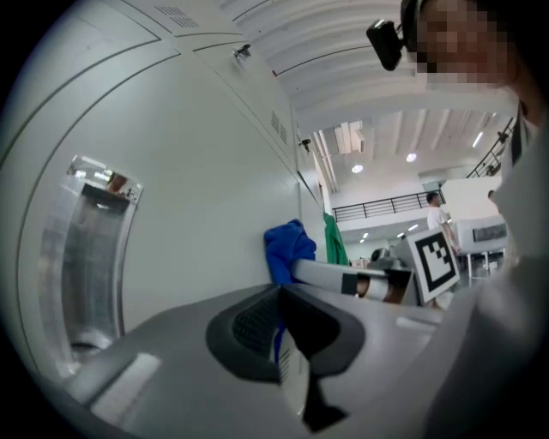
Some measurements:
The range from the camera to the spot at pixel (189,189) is 7.7 centimeters.
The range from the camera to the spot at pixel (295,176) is 28.3 centimeters.
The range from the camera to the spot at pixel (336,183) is 597.9 centimeters.
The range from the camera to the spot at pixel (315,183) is 49.5 centimeters.
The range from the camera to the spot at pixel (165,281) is 5.5 centimeters.
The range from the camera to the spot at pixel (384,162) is 420.5 centimeters.
